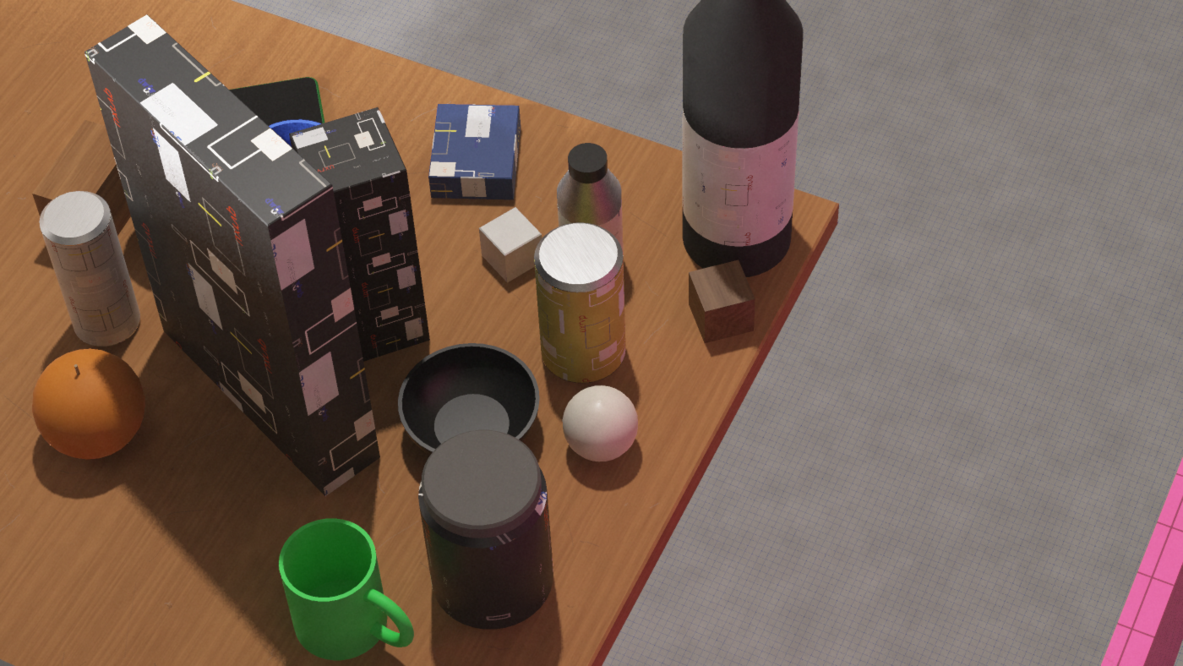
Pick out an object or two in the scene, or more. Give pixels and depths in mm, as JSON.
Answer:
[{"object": "ball", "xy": [600, 423], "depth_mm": 1753}, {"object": "box", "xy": [239, 251], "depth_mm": 1607}]

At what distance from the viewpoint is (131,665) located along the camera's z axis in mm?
1700

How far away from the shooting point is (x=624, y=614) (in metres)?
1.73

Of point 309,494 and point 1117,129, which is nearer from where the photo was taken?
point 309,494

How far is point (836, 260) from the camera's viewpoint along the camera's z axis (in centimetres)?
304.4

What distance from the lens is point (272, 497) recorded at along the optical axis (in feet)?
5.85

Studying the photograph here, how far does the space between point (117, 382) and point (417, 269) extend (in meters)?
0.24

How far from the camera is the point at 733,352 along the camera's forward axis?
185.3 centimetres

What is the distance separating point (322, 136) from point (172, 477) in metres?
0.29

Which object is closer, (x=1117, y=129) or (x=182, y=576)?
(x=182, y=576)

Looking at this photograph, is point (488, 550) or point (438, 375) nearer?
point (488, 550)

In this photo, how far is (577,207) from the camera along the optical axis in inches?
71.79

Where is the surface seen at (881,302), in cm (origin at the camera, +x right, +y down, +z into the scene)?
(36.6, -3.9, 300.1)

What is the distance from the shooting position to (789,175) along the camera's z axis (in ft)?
6.01

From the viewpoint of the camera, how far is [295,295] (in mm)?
1598

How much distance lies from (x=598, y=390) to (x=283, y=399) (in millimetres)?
233

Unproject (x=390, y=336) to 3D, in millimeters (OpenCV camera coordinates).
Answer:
(-156, 3, 1846)

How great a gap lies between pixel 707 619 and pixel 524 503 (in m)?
1.15
